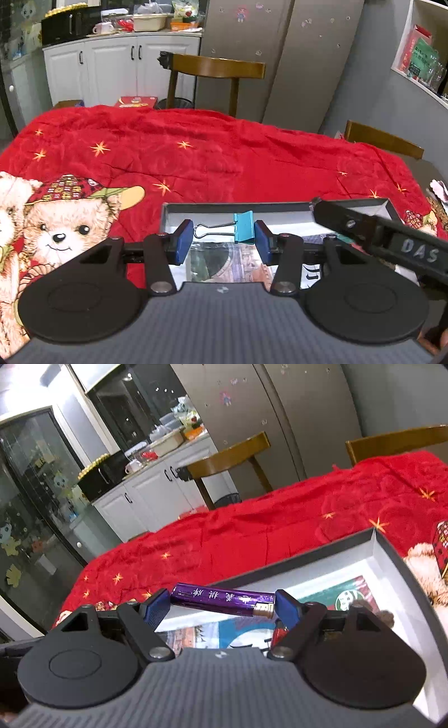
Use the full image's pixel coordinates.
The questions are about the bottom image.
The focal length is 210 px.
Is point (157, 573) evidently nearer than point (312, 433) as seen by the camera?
Yes

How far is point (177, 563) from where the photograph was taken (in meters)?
0.343

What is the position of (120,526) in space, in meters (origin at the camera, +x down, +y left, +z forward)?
(-0.149, 1.029, 1.965)

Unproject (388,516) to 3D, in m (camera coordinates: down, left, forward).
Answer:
(-0.032, -0.214, 0.204)

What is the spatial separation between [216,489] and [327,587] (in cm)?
156.5

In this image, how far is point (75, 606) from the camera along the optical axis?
40.7 cm

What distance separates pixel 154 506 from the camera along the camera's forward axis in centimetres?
179.5

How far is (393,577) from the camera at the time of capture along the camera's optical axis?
0.466 feet

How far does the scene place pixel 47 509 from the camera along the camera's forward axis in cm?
138.9

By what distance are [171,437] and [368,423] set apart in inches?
56.77

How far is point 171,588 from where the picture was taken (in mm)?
307

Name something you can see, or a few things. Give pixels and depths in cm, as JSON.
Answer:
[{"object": "purple lighter", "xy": [221, 600], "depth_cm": 12.9}]

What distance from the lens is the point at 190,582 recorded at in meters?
0.297

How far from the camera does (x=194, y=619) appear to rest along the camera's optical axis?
229 millimetres

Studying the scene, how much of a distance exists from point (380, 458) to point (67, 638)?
17.71 inches

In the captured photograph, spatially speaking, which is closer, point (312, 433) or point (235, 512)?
point (235, 512)

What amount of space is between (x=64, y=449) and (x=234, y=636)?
252.5 centimetres
